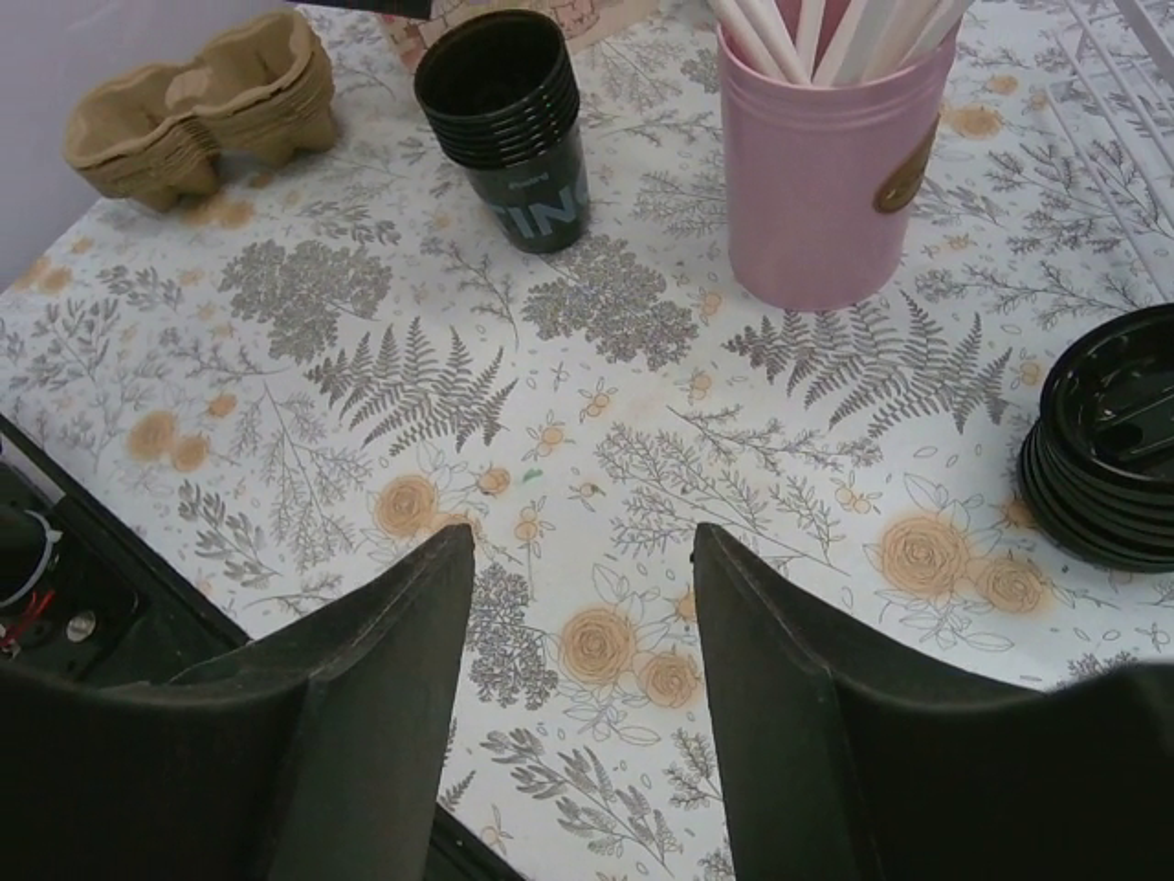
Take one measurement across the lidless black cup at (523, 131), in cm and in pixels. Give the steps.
True size ≈ 7.8 cm
Edge pixels: (445, 153), (576, 117)
Size in pixels = √((576 − 445)² + (153 − 117)²) = 136 px
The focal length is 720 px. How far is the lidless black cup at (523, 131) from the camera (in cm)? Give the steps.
Depth = focal length × true size ÷ size in pixels = 720 × 7.8 ÷ 136 = 41.3 cm
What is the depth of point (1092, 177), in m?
0.419
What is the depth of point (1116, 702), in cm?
3.5
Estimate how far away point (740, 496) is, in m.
0.395
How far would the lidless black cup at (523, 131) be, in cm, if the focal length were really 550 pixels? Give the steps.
Depth = focal length × true size ÷ size in pixels = 550 × 7.8 ÷ 136 = 31.5 cm
